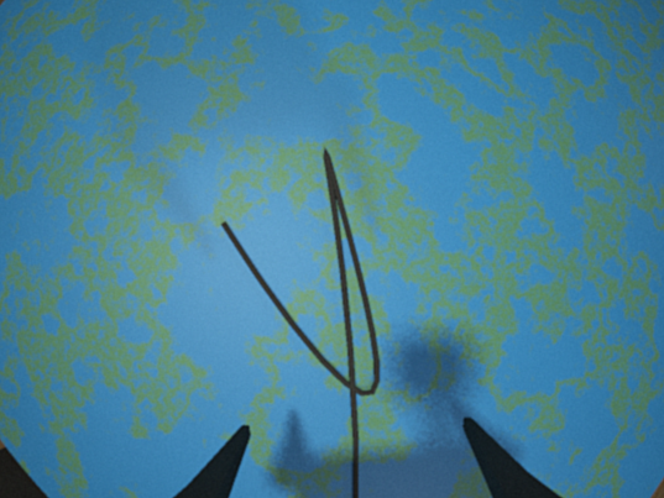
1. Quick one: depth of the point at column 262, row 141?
0.230 m
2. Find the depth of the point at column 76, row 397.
0.205 m
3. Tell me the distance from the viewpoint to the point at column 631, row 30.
0.260 m
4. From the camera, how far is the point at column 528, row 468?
0.210 m
